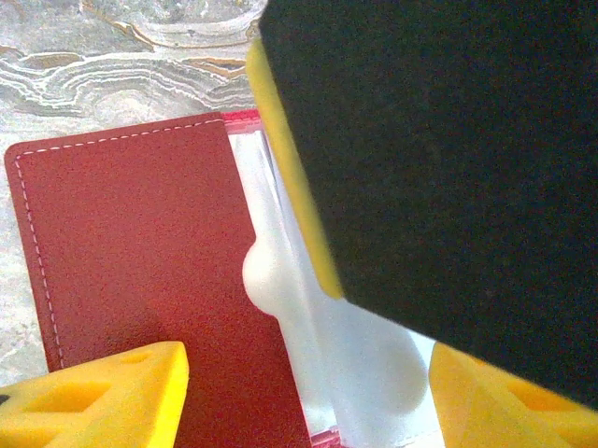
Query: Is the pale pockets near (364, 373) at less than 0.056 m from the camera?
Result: no
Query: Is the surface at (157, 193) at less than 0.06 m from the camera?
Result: no
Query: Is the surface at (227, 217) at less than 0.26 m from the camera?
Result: yes
